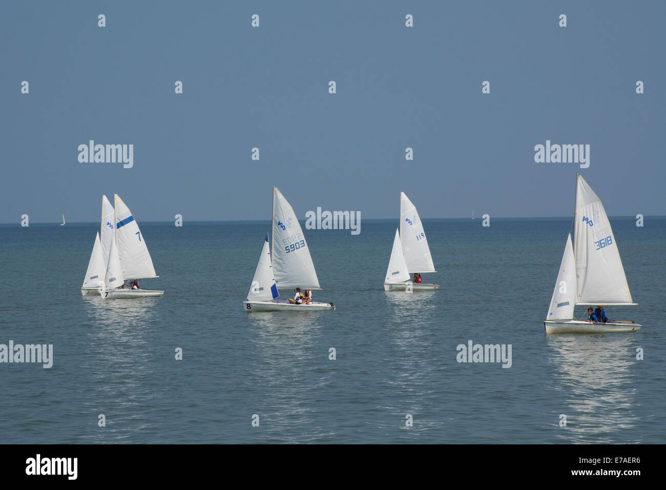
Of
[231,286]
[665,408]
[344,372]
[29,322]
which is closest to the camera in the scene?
[665,408]

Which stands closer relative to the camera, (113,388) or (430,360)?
(113,388)

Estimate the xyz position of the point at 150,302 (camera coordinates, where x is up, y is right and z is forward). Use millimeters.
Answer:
(-5038, -16107, 61781)

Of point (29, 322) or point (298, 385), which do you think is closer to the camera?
point (298, 385)

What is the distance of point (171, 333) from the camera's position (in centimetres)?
4566

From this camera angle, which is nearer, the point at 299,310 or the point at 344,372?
the point at 344,372

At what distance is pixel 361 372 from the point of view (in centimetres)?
3350

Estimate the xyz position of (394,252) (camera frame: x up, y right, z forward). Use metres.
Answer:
(-0.72, 5.56, 63.09)

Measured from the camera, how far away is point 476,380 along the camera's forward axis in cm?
3152

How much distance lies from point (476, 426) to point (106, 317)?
1418 inches

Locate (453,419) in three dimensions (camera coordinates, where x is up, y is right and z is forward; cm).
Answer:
(-628, 436, 2530)

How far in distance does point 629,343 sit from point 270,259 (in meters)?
24.4

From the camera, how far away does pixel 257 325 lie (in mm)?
47906

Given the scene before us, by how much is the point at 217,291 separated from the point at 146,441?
49.2 m

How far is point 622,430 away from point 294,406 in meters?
11.9

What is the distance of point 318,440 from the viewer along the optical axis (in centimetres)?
2306

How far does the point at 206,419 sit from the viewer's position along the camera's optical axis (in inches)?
1002

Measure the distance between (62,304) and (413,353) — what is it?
122 feet

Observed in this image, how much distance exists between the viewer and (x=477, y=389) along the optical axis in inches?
1172

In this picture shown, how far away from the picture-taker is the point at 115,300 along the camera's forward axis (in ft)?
204

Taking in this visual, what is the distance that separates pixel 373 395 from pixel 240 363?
957 centimetres

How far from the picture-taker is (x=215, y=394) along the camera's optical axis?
95.9 feet

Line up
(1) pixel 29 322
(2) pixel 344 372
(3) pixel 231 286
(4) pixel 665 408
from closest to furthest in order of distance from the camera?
(4) pixel 665 408 → (2) pixel 344 372 → (1) pixel 29 322 → (3) pixel 231 286
